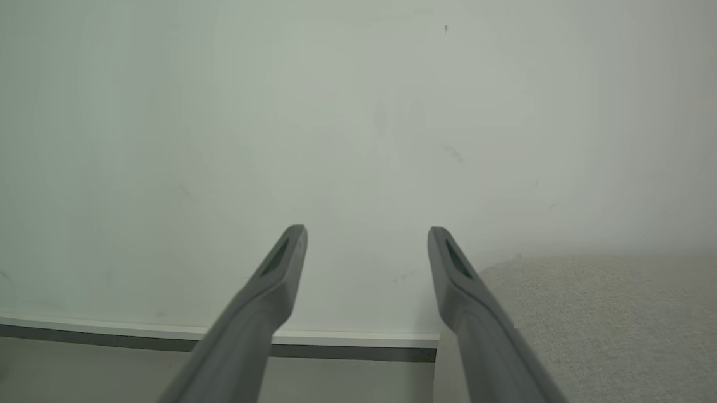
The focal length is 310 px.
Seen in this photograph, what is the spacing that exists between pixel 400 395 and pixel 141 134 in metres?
0.625

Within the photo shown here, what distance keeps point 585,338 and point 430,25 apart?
38.5 cm

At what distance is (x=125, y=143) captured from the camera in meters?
0.493

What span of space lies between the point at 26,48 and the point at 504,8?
2.189ft

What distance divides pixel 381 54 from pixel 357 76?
1.66 inches

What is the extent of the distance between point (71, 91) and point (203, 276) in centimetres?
35.8

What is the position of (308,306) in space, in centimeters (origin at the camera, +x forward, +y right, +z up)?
(60.5, -10.0, -20.5)

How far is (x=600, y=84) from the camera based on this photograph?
1.322 ft

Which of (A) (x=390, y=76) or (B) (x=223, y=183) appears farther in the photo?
(B) (x=223, y=183)

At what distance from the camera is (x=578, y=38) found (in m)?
0.384

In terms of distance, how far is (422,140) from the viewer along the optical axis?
455mm

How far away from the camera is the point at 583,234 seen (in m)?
0.494

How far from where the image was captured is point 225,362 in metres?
0.062

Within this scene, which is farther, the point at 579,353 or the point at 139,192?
the point at 139,192

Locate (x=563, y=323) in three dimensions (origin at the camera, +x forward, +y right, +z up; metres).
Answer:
(0.267, 0.187, -0.111)

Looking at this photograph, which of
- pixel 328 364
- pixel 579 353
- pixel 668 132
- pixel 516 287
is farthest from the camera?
pixel 328 364

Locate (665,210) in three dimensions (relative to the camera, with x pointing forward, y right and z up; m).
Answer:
(0.464, 0.495, -0.014)

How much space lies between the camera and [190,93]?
0.455 metres

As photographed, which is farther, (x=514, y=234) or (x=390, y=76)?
(x=514, y=234)

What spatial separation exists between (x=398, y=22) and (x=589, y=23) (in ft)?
0.787

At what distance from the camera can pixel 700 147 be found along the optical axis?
418mm

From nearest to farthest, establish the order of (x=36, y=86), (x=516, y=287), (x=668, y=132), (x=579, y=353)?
(x=579, y=353) < (x=516, y=287) < (x=668, y=132) < (x=36, y=86)

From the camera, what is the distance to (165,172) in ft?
1.668
